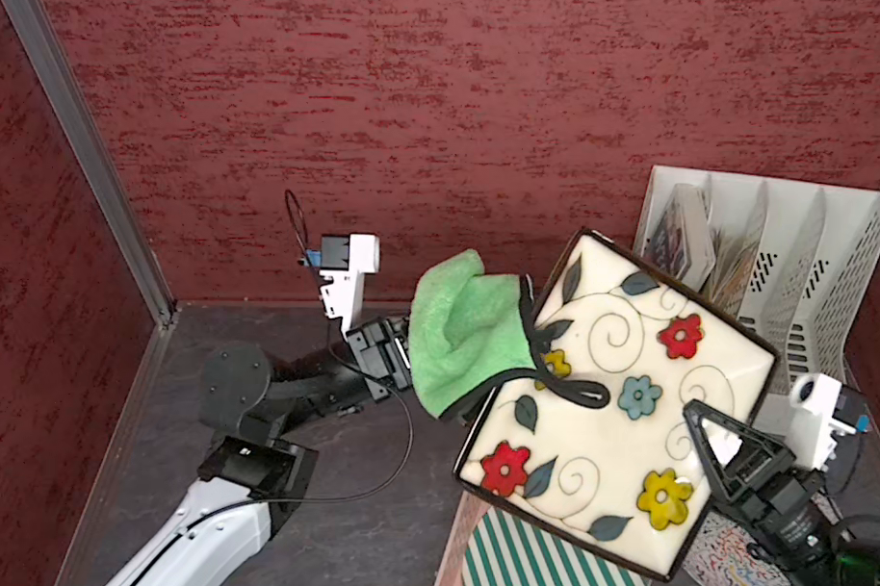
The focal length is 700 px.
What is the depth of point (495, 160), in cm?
103.9
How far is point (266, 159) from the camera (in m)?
1.04
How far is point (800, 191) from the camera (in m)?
1.03
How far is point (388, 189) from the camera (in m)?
1.08
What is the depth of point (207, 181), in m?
1.07
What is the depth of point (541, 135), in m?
1.01
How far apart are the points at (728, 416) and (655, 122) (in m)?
0.59
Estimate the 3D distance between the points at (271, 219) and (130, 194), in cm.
21.4
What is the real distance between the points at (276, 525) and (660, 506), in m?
0.32
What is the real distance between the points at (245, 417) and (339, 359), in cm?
9.1
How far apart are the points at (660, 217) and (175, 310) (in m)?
0.85
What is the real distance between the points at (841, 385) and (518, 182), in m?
0.63
